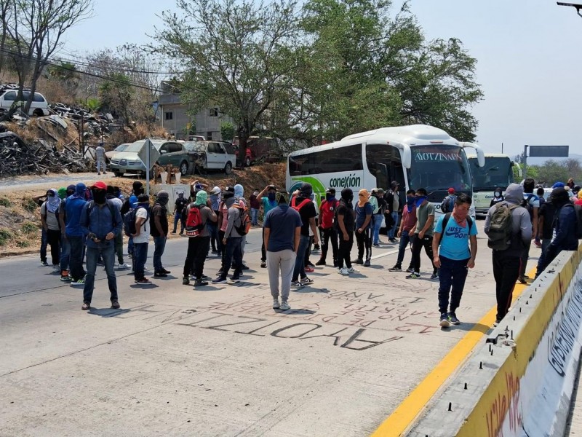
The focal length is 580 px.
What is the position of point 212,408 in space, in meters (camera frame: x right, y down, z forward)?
(-0.65, 1.57, 4.76)

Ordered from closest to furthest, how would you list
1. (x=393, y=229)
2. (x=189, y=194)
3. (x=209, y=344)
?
1. (x=209, y=344)
2. (x=393, y=229)
3. (x=189, y=194)

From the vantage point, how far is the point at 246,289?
10289 mm

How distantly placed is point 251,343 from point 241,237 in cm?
449

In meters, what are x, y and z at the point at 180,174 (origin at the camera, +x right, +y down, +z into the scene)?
(-4.85, -1.92, 25.16)

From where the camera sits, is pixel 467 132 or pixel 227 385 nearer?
pixel 227 385

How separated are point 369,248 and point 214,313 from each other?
6.05m

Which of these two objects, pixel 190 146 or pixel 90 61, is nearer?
pixel 190 146

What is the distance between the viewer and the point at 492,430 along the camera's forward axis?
301 cm

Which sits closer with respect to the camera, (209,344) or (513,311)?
(513,311)

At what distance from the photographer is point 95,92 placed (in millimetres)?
60656

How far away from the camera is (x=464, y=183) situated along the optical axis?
798 inches

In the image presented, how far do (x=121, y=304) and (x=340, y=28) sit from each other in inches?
1191

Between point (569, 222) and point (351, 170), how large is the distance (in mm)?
14315

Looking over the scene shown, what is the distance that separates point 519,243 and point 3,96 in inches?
1404

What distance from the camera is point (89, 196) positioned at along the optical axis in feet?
39.7

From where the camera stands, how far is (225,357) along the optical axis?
20.1ft

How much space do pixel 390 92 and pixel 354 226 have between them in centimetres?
2570

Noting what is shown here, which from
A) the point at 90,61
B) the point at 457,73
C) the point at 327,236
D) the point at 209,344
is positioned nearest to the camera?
the point at 209,344

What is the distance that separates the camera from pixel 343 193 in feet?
38.4

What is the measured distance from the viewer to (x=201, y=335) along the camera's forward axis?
23.1ft

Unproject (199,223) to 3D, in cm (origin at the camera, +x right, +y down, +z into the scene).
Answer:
(-164, 9, 1037)

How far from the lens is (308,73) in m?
28.4
